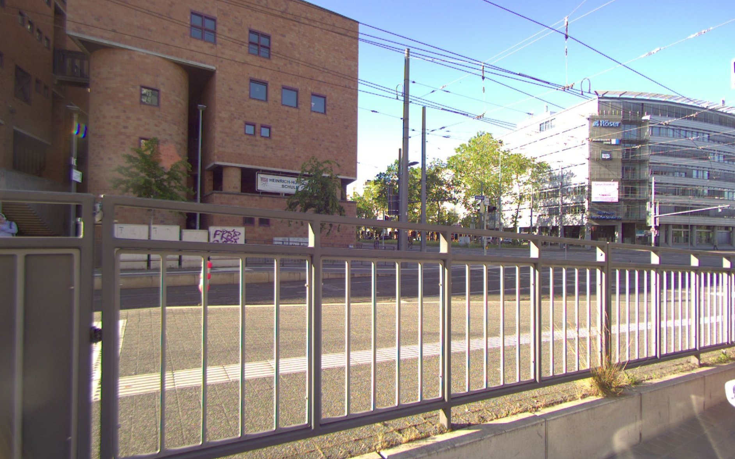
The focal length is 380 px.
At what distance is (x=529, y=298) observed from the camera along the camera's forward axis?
23.3ft

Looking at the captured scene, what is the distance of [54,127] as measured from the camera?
3394 centimetres

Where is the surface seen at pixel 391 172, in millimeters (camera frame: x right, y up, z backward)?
(4334, 10032, -69784)

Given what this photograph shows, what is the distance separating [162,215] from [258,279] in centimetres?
1877

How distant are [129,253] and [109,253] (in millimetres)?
524

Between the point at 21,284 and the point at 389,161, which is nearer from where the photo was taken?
the point at 21,284

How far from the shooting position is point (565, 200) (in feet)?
231

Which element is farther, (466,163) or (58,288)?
(466,163)

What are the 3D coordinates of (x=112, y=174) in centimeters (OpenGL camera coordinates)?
(-1357, 282, -2067)

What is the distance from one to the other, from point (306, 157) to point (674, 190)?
2713 inches

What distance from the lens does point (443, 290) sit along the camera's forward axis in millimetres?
9762

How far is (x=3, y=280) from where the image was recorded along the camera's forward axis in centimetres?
847

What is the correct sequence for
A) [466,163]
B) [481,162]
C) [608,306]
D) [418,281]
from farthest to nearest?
[466,163], [481,162], [418,281], [608,306]

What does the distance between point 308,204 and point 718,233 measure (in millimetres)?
84873

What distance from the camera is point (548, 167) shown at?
6386 cm

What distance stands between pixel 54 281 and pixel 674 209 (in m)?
75.1

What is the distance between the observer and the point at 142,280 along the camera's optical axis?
9.77 m

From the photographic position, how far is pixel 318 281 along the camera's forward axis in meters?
11.4

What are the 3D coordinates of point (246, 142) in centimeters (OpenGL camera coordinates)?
(-920, 636, -2935)

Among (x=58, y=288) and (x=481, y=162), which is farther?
(x=481, y=162)

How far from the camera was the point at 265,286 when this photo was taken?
32.6 ft

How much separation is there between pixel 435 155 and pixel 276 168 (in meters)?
36.3

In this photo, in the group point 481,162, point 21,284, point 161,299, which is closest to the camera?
point 161,299
